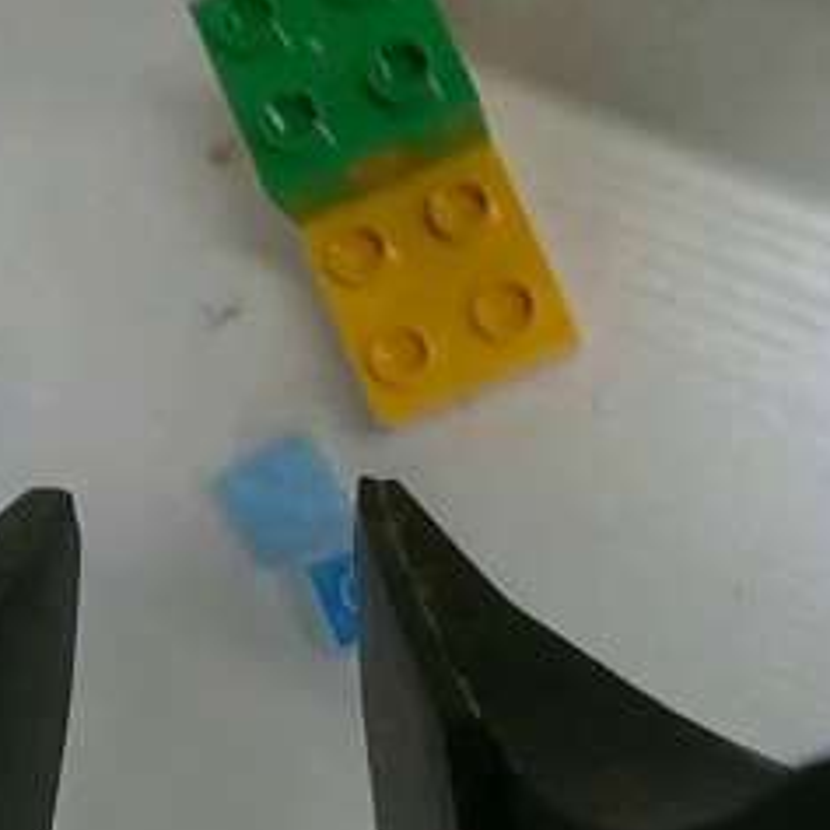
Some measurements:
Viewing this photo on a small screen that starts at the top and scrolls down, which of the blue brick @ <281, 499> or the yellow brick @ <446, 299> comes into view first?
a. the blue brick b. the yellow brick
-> b. the yellow brick
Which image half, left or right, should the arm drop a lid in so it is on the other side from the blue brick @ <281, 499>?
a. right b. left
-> a. right
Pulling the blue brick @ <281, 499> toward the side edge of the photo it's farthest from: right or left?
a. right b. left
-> a. right
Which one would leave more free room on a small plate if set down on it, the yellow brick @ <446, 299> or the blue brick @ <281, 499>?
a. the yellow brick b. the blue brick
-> b. the blue brick
